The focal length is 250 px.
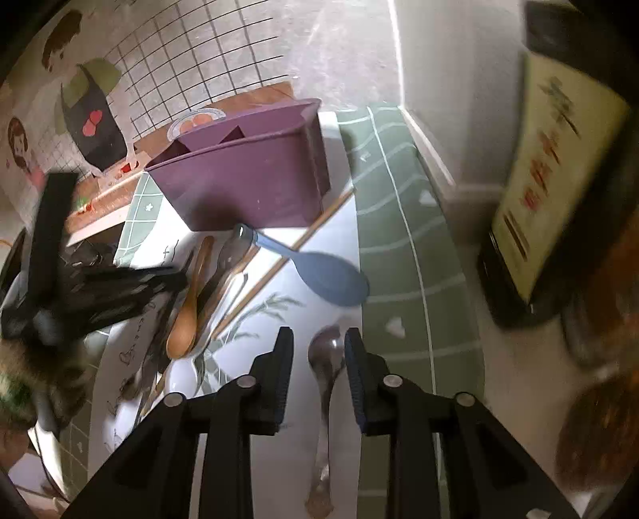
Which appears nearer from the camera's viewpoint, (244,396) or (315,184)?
(244,396)

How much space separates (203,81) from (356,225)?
301mm

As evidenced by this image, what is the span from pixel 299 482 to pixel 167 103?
0.479 metres

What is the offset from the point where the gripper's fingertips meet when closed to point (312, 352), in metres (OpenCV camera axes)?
(-0.005, 0.022, 0.041)

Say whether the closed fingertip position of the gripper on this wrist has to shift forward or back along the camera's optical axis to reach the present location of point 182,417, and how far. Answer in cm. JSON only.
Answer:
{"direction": "back", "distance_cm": 7.2}

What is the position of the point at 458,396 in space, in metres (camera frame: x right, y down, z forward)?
(0.048, 0.043, 0.066)

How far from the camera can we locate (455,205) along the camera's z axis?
16.3 centimetres

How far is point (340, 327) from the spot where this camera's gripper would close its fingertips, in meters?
0.051

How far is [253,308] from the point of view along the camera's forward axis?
0.201m

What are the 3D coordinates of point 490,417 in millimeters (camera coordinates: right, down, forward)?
(54, 46, 53)

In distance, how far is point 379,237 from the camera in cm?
21.2

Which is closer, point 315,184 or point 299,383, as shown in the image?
point 299,383

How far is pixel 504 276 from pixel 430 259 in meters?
0.059

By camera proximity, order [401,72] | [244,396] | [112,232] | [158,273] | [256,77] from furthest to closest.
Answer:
[112,232], [256,77], [401,72], [158,273], [244,396]

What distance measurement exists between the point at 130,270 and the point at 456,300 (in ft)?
0.892

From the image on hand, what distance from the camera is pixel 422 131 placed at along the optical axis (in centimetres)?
22.3

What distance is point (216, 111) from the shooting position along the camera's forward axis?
0.938 feet

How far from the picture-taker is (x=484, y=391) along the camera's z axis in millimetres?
118

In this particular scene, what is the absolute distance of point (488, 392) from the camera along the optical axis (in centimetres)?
12.4

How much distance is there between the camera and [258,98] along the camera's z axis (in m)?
0.275

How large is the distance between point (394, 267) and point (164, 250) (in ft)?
0.895

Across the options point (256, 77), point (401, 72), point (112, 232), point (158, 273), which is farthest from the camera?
point (112, 232)

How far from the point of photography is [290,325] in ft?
0.611

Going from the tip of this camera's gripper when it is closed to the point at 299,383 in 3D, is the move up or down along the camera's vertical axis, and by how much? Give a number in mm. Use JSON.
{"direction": "down", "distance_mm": 42}

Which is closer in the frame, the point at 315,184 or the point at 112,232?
the point at 315,184

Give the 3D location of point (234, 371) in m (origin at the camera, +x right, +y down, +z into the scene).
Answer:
(-0.065, 0.077, 0.171)

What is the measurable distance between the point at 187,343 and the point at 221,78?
336 millimetres
